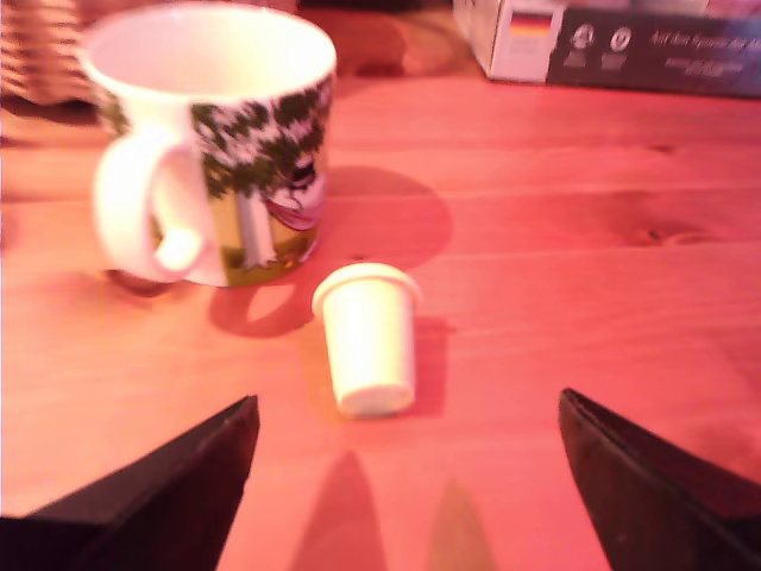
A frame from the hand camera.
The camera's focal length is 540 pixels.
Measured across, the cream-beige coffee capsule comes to 2.7cm.
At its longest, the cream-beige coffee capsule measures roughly 4.9cm.
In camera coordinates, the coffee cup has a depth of 16.1cm.
